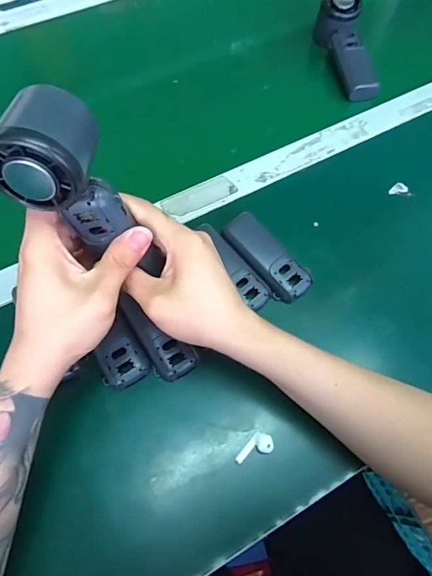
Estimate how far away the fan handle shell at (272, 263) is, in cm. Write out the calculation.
Edges: (234, 218), (301, 295)
True size ≈ 10.8 cm
Size in pixels = sqrt((301 - 234)^2 + (295 - 218)^2) = 102 px
Focal length ≈ 400 px
Depth = focal length * true size / size in pixels = 400 * 10.8 / 102 = 42.4 cm
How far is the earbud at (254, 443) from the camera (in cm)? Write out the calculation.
Edges: (235, 458), (274, 444)
True size ≈ 3.6 cm
Size in pixels = sqrt((274 - 235)^2 + (458 - 444)^2) = 41 px
Depth = focal length * true size / size in pixels = 400 * 3.6 / 41 = 35.1 cm
